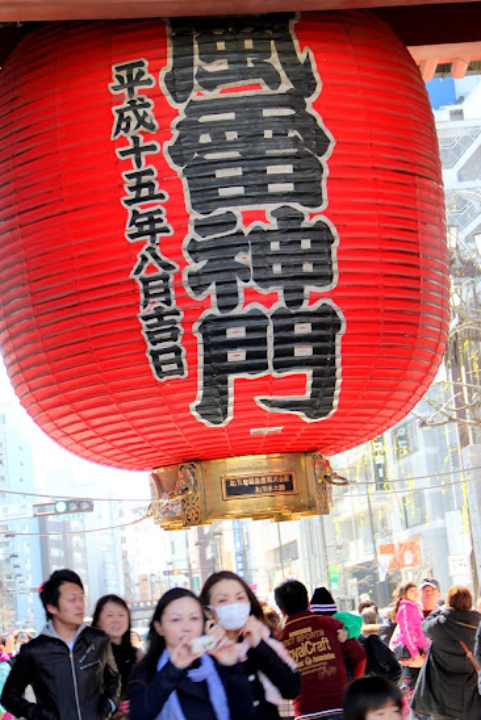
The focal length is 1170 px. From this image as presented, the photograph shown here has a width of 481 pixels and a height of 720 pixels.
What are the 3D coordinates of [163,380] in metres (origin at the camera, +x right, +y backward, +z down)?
(-0.29, -4.44, 0.08)

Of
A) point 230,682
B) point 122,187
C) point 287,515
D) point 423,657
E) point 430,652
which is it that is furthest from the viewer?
point 423,657

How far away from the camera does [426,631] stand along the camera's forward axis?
7.52 m

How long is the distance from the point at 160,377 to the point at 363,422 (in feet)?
3.29

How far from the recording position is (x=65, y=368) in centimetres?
464

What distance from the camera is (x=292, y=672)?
3950 mm

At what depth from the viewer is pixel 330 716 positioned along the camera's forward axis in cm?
578

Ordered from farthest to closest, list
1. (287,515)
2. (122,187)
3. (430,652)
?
(430,652)
(287,515)
(122,187)

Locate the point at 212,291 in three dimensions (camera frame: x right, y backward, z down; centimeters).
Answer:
(-10, -429, -25)

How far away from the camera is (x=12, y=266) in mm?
4725

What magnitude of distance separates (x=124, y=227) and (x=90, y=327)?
42cm

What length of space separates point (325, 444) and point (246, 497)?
446 mm

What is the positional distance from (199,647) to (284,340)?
1.29 meters

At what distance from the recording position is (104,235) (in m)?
4.41

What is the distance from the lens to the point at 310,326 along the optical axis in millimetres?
4378

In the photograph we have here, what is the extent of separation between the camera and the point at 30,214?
462cm

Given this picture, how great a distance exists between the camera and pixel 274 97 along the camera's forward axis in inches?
174

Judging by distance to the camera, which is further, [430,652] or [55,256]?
[430,652]

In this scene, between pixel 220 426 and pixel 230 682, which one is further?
pixel 220 426

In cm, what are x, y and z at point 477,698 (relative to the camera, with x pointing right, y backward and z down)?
(154, -758, 220)

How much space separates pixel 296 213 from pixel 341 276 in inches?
11.6

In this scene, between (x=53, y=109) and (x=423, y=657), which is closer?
(x=53, y=109)

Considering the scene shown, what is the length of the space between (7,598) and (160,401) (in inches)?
2757
